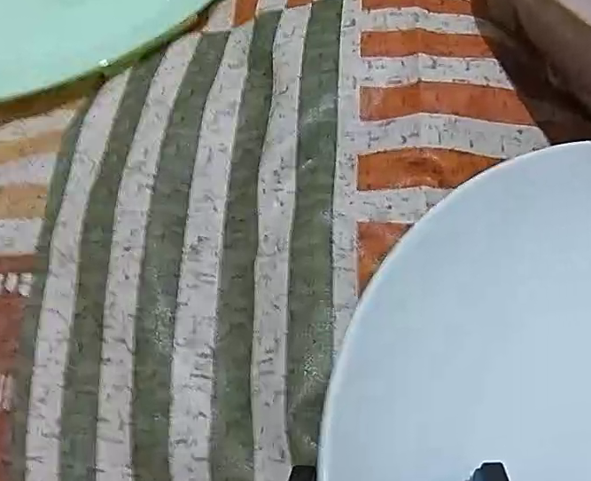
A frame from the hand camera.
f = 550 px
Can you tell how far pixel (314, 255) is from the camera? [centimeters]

Close to 15.1 cm.

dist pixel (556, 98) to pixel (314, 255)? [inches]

The distance is about 3.8 in.

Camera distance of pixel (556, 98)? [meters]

Roughly 0.165 m.

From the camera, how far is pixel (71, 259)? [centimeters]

It's roughly 16.3 cm from the lens.

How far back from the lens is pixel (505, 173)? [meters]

The depth is 0.136 m.

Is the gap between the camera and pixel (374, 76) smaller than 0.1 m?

no

